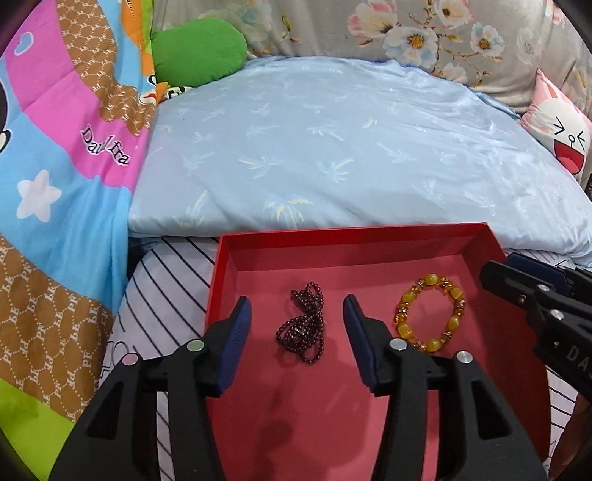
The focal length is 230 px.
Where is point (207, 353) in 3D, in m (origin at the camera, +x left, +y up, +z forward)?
(0.032, -0.041, 0.073)

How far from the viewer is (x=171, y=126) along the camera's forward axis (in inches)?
12.91

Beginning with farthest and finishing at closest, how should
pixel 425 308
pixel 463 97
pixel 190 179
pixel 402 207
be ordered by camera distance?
pixel 463 97, pixel 190 179, pixel 402 207, pixel 425 308

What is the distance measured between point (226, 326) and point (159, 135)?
0.353m

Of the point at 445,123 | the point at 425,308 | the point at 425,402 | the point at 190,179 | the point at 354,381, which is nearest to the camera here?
the point at 425,402

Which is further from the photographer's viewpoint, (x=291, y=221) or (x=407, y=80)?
(x=407, y=80)

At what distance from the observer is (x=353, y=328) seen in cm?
9.7

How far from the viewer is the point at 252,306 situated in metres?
0.180

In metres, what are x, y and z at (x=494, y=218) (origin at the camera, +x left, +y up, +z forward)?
(-0.222, 0.024, 0.191)

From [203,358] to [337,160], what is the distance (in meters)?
0.231

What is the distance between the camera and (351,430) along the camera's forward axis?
117 mm

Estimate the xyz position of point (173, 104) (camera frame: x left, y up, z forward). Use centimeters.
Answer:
(29.1, 32.4, 43.1)

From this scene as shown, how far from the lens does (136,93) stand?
306mm

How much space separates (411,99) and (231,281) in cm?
54.7

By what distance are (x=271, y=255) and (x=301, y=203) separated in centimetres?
5.3

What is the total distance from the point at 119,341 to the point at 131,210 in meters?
0.137

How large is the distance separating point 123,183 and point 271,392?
26.3 cm

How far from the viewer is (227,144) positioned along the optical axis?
26.9cm

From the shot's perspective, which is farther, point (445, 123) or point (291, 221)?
point (445, 123)

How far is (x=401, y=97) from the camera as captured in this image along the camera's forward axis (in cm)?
43.2

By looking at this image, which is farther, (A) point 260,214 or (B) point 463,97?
(B) point 463,97

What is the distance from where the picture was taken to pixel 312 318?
0.164 meters

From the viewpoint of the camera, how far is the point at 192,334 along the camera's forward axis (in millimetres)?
165
